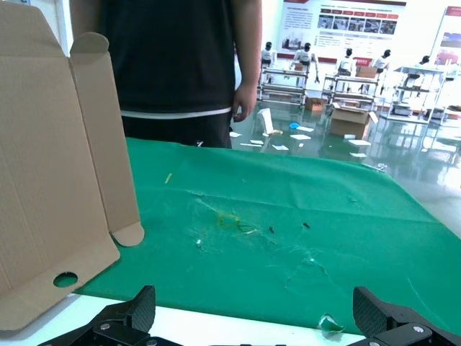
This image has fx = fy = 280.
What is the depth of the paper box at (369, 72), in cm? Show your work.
True span ~ 40.1 cm
Edges: (357, 71), (377, 73)
Apparent span = sqrt((377 - 357)**2 + (73 - 71)**2) = 20 px
Distance from the camera = focal length * true span / apparent span = 280 * 40.1 / 20 = 561.4 cm
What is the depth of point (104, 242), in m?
0.379
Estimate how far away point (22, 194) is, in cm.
28.0
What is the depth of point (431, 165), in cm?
325.1
